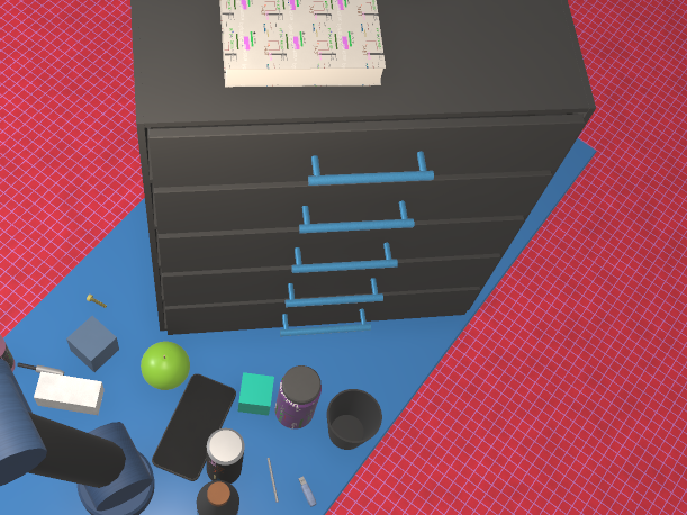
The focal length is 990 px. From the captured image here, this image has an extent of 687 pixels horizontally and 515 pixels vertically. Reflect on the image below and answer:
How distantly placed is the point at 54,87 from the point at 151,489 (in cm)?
139.5

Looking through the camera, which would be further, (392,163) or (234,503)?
(234,503)

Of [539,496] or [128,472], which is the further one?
[539,496]

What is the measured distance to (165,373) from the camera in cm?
147.7

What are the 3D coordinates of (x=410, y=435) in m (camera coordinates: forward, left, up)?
(2.224, -0.153, -0.404)

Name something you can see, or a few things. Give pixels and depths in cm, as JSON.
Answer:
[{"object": "jar", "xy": [298, 397], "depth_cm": 140.9}, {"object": "can", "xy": [225, 455], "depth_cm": 136.3}, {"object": "book", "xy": [300, 34], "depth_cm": 107.7}]

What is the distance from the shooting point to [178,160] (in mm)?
1093

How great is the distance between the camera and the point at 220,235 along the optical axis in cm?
127.0

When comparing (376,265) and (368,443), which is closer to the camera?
(376,265)

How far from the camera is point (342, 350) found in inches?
62.88

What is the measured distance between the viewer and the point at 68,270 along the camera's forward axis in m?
2.292

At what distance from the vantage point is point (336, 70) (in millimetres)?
1069

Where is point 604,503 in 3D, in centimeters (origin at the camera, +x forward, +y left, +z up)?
(221.3, -58.9, -55.5)

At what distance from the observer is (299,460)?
59.43 inches

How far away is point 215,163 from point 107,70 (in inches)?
61.21

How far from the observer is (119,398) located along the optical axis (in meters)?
1.516

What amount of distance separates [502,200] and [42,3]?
176.4 cm

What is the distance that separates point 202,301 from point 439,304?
38.3 centimetres
